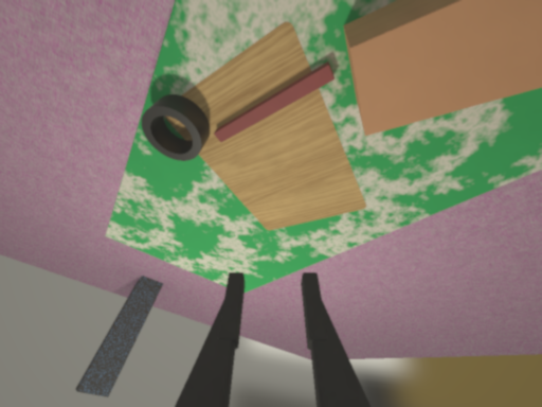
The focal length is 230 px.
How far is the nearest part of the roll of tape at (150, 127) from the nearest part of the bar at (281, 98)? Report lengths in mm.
~12 millimeters

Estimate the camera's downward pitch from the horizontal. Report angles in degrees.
~42 degrees

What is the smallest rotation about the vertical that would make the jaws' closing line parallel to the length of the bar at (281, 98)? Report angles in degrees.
~32 degrees

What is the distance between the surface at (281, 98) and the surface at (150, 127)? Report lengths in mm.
~234 millimeters

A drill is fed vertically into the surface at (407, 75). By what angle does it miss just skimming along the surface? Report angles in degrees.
~90 degrees

